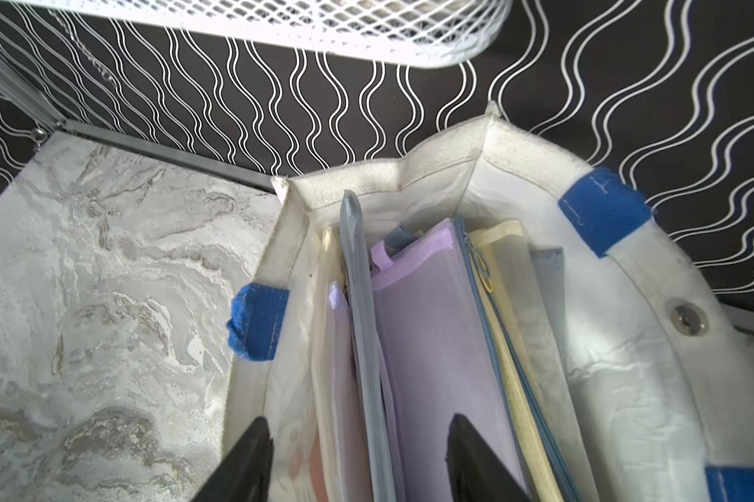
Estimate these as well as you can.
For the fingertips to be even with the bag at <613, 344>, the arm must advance 8.5 cm.
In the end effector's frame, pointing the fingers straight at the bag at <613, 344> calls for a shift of 14.5 cm to the right and 4.1 cm down.
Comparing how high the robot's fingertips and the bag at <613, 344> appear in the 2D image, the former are lower.
